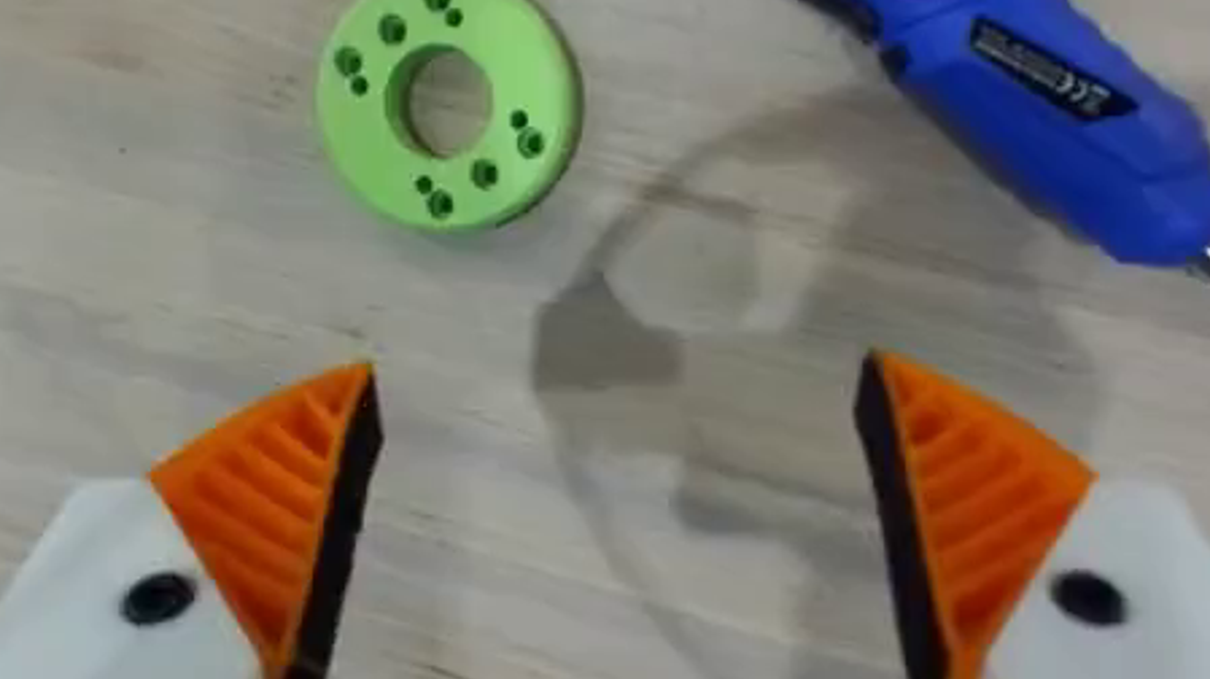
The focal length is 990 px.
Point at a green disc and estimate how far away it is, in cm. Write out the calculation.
Location: (435, 12)
Endpoints: (316, 101), (580, 101)
Span in the image = 580 - 316 = 264 px
Physical span: about 9.2 cm
Depth = focal length * physical span / span in the image = 990 * 9.2 / 264 = 34.5 cm
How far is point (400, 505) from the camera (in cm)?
38.2
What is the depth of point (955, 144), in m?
0.329
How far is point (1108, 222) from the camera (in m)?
0.290
